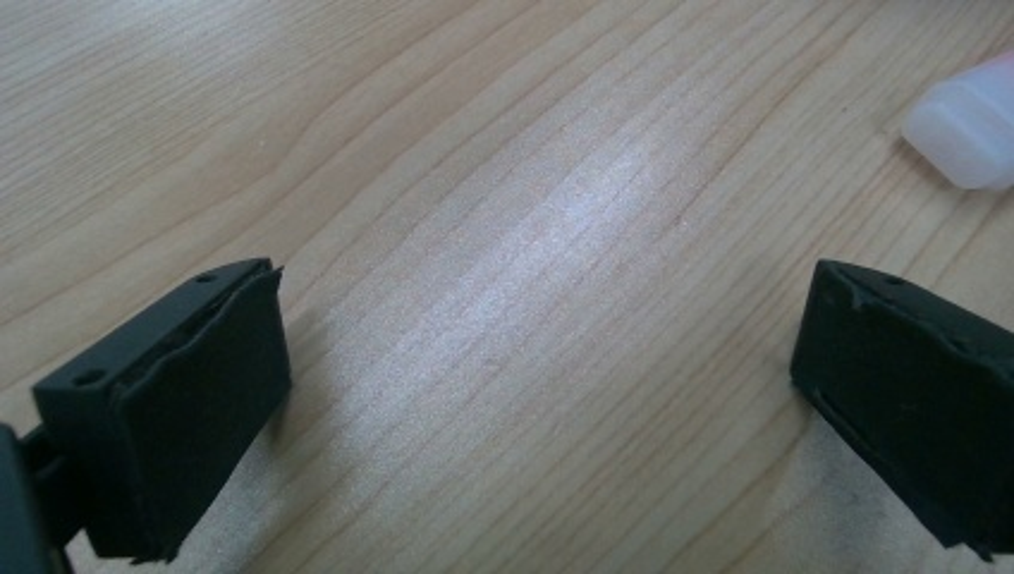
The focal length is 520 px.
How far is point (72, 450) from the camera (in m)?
0.054
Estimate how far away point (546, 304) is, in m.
0.102
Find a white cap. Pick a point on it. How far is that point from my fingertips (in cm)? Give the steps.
Where the fingertips would meet: pixel (553, 296), depth ≈ 11.2 cm
White cap: pixel (972, 115), depth ≈ 10.4 cm
Forward = object depth − fingertip depth = 10.4 − 11.2 = -0.8 cm
Right of the fingertips ≈ 8.4 cm
Down from the fingertips ≈ -3.7 cm
Total distance = √(forward² + right² + down²) = √((-0.8)² + 8.4² + (-3.7)²) = 9.2 cm
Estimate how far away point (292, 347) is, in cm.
9.8
